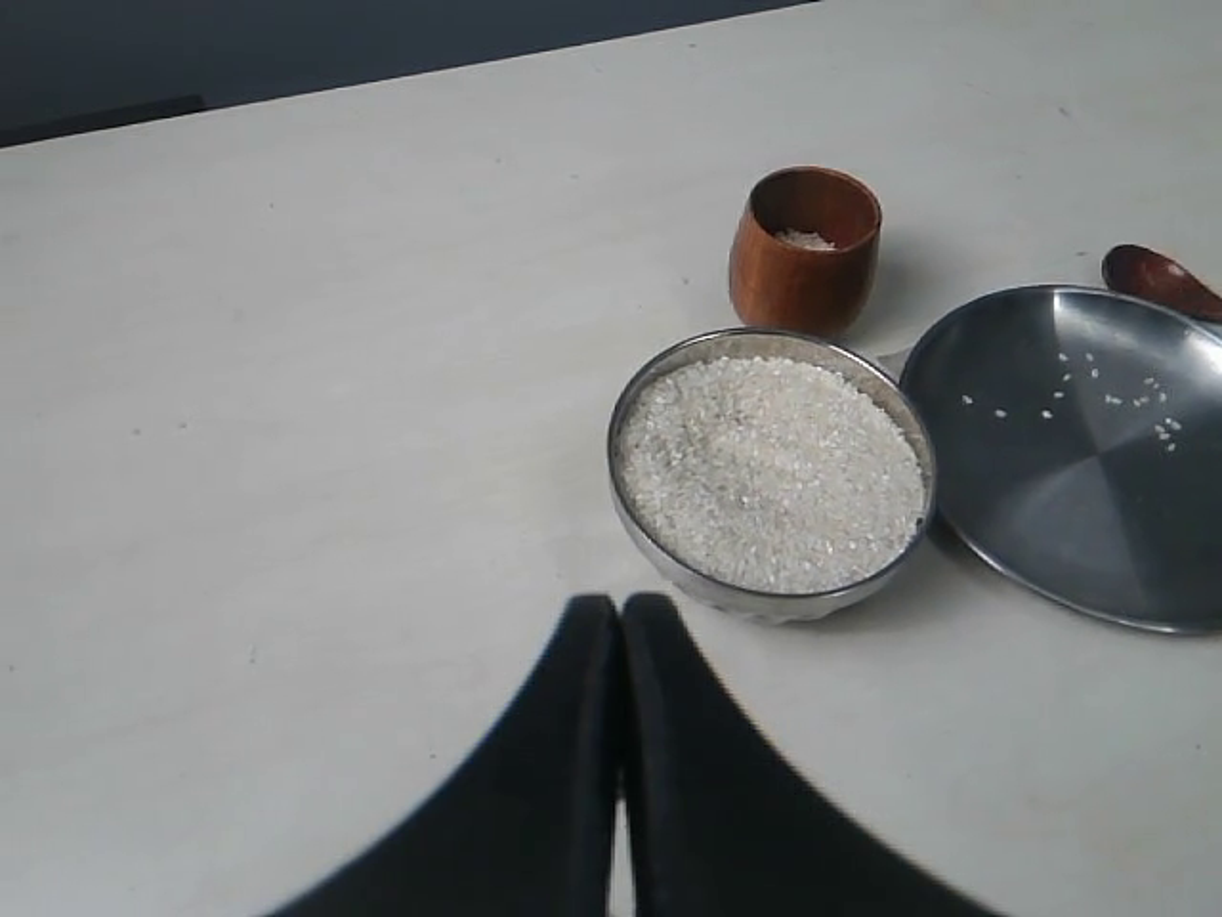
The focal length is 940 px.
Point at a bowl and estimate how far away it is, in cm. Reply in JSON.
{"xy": [736, 342], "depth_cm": 44.2}
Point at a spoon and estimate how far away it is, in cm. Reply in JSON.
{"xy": [1138, 272], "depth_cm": 53.7}
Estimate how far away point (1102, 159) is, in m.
0.621
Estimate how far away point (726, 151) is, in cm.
62.2
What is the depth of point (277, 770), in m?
0.379
